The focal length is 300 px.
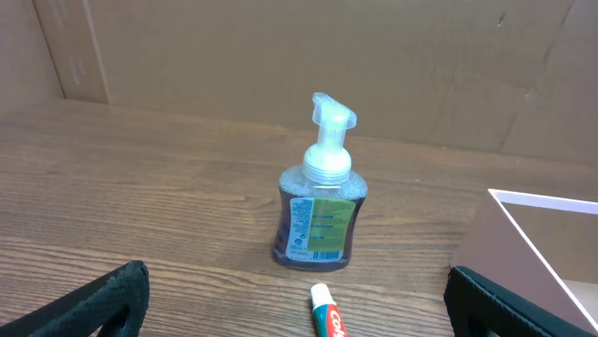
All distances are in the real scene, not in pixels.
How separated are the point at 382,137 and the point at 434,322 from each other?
1.312 ft

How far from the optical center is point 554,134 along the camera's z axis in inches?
23.21

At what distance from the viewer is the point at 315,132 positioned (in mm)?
611

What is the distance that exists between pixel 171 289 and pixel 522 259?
0.295 meters

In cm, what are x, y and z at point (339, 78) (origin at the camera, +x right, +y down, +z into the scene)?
(7.3, -16.9, 56.1)

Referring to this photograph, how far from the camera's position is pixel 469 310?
8.3 centimetres

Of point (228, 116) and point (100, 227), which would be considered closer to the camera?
point (100, 227)

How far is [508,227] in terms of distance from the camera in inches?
9.85

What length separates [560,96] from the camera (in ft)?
1.813

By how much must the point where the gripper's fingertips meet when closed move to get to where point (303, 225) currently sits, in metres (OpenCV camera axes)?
(0.003, 0.017, 0.184)

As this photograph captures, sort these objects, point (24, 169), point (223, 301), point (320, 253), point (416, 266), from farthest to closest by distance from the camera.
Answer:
point (24, 169) > point (416, 266) > point (320, 253) > point (223, 301)

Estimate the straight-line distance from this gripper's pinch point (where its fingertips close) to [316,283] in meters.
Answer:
0.221

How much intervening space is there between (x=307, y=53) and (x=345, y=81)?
0.280 feet

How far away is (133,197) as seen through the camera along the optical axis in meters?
0.385

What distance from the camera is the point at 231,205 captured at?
15.41 inches

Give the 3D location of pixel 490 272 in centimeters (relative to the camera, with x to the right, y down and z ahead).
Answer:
(16.9, 9.2, 26.8)

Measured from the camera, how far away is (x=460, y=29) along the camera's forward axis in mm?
507

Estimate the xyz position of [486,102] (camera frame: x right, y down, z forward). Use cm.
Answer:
(35.0, -12.7, 56.7)

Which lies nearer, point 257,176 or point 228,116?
point 257,176

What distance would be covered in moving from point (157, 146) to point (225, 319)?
34.2cm

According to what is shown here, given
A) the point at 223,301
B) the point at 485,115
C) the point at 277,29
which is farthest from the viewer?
the point at 485,115

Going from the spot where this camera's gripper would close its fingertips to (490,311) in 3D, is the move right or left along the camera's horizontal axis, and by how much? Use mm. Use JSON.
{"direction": "right", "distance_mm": 48}

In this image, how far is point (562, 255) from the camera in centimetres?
31.8

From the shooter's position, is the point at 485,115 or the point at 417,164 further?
the point at 485,115

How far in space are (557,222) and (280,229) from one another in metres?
0.274

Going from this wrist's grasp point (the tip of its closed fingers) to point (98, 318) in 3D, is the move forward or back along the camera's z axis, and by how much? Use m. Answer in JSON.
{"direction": "back", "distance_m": 0.023}

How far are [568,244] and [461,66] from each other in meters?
0.346
